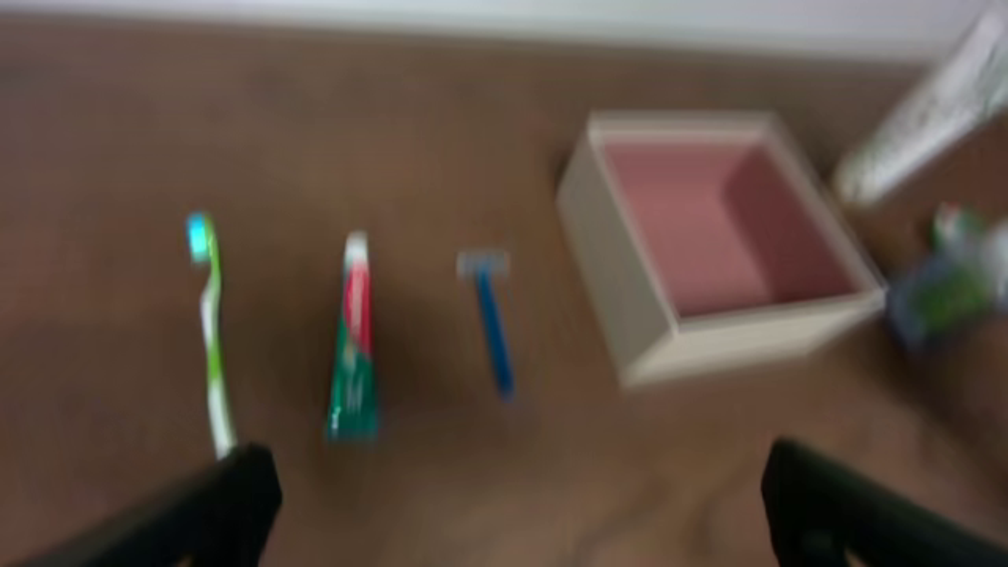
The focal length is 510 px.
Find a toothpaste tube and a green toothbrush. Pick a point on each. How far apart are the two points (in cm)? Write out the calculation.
Toothpaste tube: at (352, 424), depth ≈ 33.8 cm
Green toothbrush: at (205, 252), depth ≈ 38.2 cm
Gap in the image plane ≈ 17.0 cm
Depth gap = 38.2 − 33.8 = 4.4 cm
Distance = √(gap in the image plane² + depth gap²) = √(17.0² + 4.4²) = 17.6 cm
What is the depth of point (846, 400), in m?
0.437
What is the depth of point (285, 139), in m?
0.456
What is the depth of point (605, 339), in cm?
41.6
